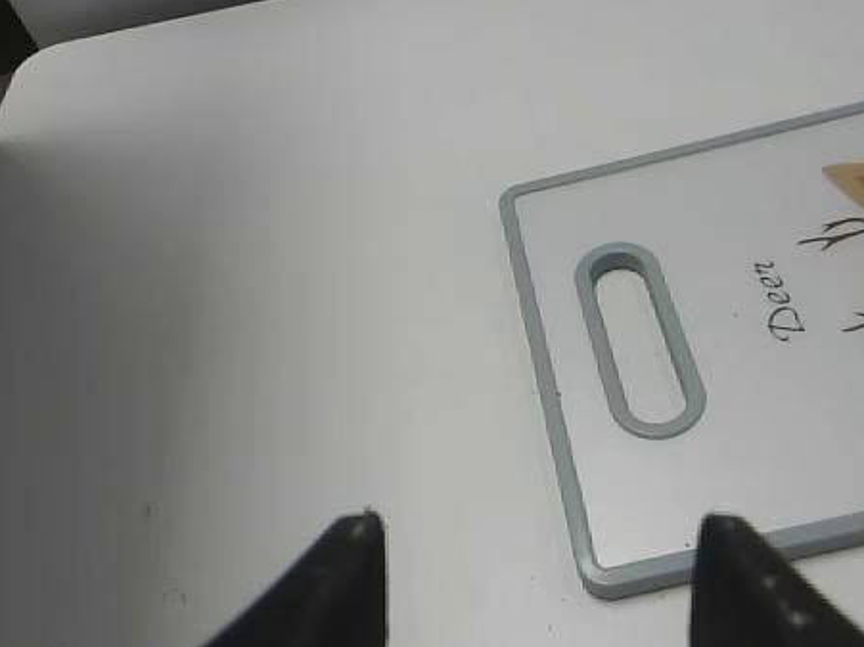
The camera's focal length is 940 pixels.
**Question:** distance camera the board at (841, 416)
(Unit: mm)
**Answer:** 367 millimeters

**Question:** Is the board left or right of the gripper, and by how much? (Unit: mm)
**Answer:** right 122 millimeters

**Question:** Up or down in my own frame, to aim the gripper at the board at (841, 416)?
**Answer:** down

